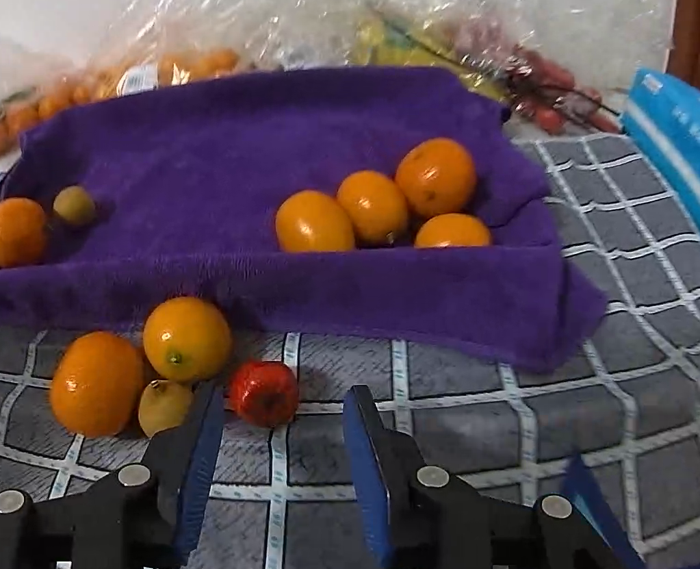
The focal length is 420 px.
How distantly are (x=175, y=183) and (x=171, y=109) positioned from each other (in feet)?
0.302

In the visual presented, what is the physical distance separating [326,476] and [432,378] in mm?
55

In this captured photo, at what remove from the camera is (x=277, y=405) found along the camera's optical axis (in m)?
0.136

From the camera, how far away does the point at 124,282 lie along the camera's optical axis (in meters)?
0.150

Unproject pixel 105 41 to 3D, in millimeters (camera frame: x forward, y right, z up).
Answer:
(326, -239, 254)

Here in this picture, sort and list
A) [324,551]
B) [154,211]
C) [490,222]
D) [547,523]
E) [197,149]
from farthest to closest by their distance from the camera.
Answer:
[197,149]
[154,211]
[490,222]
[324,551]
[547,523]

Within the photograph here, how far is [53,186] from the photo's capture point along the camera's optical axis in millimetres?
246

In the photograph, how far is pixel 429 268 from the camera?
15.2cm

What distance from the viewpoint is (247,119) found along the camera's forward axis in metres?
0.293

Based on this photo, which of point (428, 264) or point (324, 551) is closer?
point (324, 551)

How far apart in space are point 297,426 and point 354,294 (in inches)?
2.05

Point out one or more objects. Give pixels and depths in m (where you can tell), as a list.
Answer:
- small yellow fruit [165, 415]
- small green fruit [73, 205]: 0.204 m
- purple towel [206, 152]: 0.268 m
- small red fruit [264, 392]: 0.134 m

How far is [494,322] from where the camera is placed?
0.155 metres

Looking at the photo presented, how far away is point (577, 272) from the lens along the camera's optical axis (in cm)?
18.7

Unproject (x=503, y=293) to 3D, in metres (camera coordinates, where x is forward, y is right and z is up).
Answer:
(0.152, 0.058, -0.003)

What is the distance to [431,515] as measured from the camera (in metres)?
0.067

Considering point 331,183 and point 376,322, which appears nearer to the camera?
point 376,322

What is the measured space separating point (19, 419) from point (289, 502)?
4.84 inches
